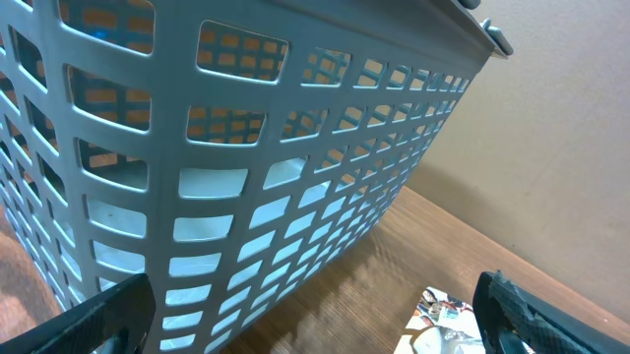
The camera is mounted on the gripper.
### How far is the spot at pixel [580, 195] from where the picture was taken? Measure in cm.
49.6

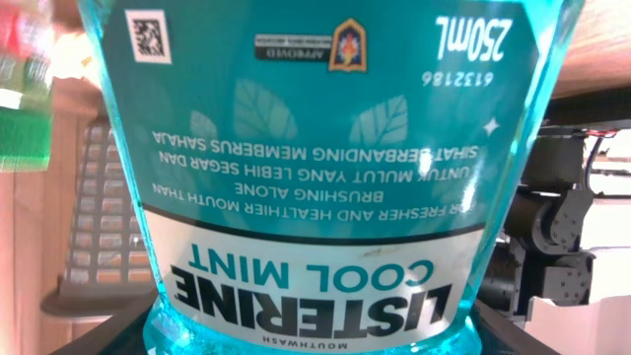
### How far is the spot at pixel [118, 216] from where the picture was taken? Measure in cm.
40.5

